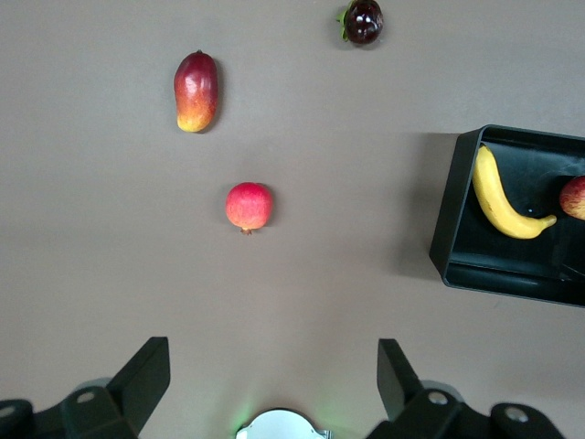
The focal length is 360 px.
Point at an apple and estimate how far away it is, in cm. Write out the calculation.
Pixel: (571, 198)
Edge pixels: (572, 178), (572, 216)
Apparent size = 216 - 178 = 38 px
Actual size ~ 6.0 cm
Distance = focal length * actual size / apparent size = 360 * 6.0 / 38 = 56.8 cm
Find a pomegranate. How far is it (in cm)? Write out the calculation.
Pixel: (249, 201)
Edge pixels: (232, 223), (266, 188)
Apparent size = sqrt((266 - 232)**2 + (223 - 188)**2) = 49 px
Actual size ~ 7.9 cm
Distance = focal length * actual size / apparent size = 360 * 7.9 / 49 = 58.0 cm
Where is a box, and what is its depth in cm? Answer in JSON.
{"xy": [476, 258], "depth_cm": 63.1}
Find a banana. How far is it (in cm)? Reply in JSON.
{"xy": [518, 226], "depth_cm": 57.7}
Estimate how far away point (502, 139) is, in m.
0.582
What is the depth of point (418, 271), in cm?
64.4
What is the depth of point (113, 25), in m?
0.578
